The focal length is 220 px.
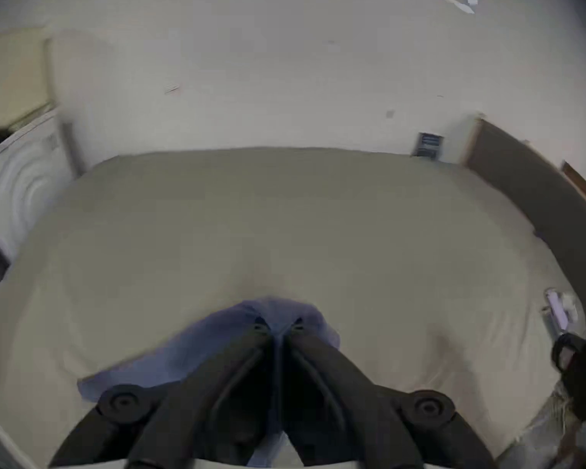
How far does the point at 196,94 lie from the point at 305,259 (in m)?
0.786

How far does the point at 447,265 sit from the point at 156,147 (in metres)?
1.165

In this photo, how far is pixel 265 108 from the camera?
795 millimetres

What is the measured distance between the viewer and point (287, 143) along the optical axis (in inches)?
36.08

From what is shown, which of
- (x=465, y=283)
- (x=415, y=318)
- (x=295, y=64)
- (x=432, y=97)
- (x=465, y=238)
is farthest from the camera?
(x=432, y=97)

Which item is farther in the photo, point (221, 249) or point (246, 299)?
point (221, 249)

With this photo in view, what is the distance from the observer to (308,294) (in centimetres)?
37.8

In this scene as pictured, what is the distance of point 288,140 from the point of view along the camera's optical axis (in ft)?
2.973

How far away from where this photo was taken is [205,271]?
0.393 meters

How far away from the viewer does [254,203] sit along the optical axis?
1.852ft

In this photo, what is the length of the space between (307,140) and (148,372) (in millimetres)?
970

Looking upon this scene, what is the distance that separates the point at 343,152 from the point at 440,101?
24.81 inches

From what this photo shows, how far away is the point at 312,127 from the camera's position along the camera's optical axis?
2.869 feet

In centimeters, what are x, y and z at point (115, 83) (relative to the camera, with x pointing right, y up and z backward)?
(-75.5, 64.8, -56.6)

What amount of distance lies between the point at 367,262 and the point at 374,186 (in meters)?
0.344

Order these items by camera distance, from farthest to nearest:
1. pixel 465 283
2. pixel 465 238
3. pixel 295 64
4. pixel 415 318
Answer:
pixel 295 64
pixel 465 238
pixel 465 283
pixel 415 318

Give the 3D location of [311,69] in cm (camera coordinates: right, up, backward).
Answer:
(8.5, 65.5, -70.2)

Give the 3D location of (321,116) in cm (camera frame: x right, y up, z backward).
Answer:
(12.7, 50.7, -84.6)

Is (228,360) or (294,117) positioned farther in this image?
(294,117)

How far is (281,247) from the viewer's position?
1.498ft

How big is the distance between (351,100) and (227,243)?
2.635 ft

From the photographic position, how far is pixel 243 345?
8.4cm
